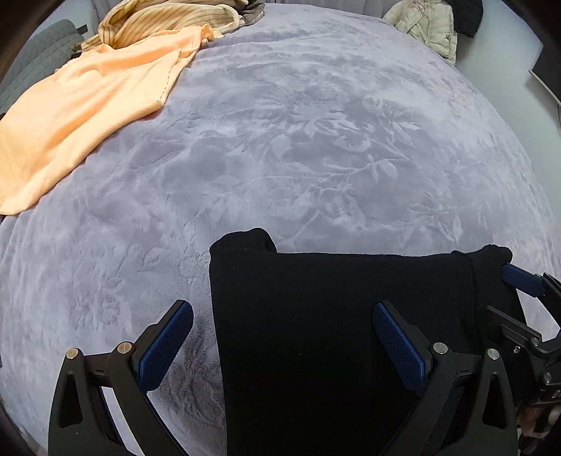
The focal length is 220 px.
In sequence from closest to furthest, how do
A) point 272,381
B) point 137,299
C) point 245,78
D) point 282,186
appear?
1. point 272,381
2. point 137,299
3. point 282,186
4. point 245,78

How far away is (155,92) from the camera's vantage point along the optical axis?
20.4 cm

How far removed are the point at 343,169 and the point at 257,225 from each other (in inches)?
3.73

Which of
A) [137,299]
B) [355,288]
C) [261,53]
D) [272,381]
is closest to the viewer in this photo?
[272,381]

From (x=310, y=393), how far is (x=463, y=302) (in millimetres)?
119

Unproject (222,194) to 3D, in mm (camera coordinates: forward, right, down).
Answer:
(171, -48, -38)

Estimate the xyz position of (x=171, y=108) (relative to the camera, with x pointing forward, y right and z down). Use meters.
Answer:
(0.204, -0.134, -0.161)

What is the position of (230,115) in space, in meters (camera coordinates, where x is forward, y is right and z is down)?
(0.207, -0.056, -0.137)

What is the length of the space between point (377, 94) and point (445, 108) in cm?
16.7

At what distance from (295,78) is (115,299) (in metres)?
0.321

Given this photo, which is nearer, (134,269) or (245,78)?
(134,269)

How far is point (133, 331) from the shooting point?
12.7 centimetres

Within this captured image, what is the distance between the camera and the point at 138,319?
131mm

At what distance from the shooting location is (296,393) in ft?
0.282

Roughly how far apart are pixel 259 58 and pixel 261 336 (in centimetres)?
37.2

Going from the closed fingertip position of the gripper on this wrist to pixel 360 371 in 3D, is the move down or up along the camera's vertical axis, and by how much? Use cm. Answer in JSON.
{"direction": "down", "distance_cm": 3.2}

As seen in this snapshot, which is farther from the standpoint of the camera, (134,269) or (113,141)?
(113,141)

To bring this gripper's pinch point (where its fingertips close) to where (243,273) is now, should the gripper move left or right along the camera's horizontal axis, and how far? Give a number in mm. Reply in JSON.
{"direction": "left", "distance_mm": 20}

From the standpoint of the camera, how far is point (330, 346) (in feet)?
0.318

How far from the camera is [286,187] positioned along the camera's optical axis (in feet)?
0.582

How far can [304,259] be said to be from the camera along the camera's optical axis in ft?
0.392

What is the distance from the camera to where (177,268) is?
146 millimetres

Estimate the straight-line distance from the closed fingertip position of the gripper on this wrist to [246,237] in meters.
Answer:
0.042

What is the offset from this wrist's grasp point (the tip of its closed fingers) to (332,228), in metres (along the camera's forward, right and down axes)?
(0.034, 0.040, -0.044)

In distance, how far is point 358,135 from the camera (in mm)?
203

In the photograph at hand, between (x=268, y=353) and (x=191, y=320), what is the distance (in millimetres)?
49

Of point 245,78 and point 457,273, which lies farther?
point 245,78
